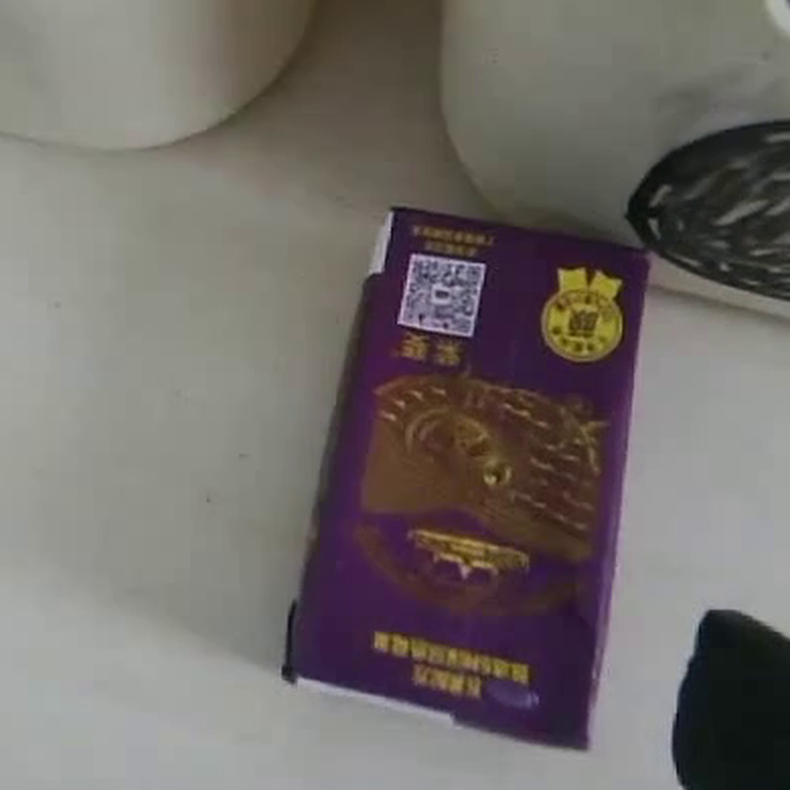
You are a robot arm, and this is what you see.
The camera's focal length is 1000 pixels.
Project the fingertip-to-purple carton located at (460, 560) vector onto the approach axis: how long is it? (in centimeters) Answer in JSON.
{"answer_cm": 4.6}
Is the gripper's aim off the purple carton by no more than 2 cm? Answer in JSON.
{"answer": false}
